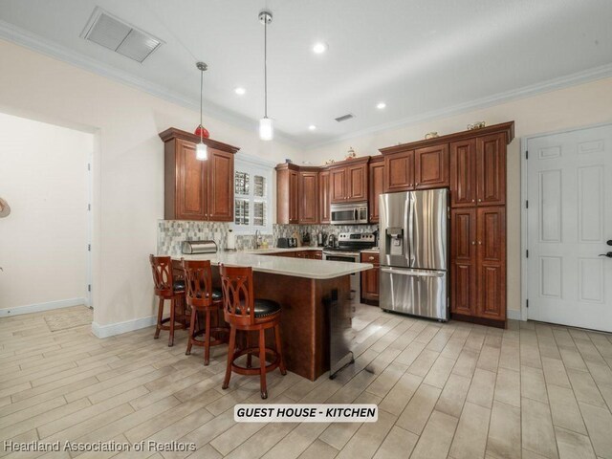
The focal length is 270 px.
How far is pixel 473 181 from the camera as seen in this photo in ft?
12.3

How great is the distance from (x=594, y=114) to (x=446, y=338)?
3445mm

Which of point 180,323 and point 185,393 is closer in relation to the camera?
point 185,393

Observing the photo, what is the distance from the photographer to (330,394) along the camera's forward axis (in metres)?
2.10

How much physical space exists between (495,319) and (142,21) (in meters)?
5.28

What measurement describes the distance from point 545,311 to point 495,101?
3.11 metres

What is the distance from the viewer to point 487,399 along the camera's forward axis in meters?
2.04

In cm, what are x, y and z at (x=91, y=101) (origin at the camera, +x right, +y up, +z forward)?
(-258, 153, 324)

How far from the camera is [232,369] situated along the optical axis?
85.7 inches

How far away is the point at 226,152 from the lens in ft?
14.2

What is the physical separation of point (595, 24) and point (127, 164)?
539 cm

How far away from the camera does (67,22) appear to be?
2.62 metres

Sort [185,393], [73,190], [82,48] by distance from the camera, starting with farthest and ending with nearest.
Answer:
[73,190]
[82,48]
[185,393]

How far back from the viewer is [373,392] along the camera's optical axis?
2.13 metres

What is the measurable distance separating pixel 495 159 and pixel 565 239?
143 centimetres

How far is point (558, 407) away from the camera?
76.6 inches

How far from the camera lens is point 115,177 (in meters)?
3.42

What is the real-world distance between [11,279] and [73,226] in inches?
43.4

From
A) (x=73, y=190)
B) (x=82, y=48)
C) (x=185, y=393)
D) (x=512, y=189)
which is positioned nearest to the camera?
(x=185, y=393)

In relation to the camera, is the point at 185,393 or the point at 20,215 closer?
the point at 185,393

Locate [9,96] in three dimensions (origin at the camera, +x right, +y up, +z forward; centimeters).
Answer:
(-300, 135, 273)

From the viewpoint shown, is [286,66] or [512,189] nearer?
[286,66]

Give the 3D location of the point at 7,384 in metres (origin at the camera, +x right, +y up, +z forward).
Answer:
(-2.50, -1.30, 2.26)
